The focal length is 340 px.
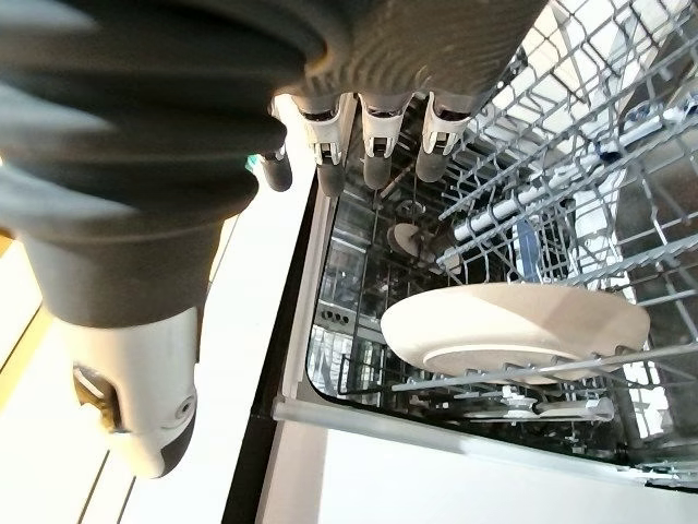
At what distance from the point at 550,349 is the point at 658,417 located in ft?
1.09

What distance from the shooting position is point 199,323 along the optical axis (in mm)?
71

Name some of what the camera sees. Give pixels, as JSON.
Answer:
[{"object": "plate", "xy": [513, 328]}]

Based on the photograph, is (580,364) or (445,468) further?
(445,468)

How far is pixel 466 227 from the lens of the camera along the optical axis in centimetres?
45.4

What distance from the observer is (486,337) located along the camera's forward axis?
20.6 centimetres

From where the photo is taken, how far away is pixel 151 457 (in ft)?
0.26

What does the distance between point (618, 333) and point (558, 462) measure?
24.1 cm

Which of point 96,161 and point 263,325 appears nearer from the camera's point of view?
point 96,161

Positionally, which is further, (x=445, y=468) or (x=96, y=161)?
(x=445, y=468)

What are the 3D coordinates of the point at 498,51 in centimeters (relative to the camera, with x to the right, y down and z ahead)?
(3.5, -4.8, 7.3)

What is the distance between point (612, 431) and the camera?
0.43 metres

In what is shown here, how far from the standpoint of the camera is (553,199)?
312 millimetres

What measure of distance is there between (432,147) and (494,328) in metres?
0.11

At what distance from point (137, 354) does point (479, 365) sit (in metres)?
0.23

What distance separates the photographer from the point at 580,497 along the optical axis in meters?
0.31

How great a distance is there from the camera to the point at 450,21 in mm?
64

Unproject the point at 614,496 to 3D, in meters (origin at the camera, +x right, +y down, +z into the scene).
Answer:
(0.267, 0.205, 0.324)
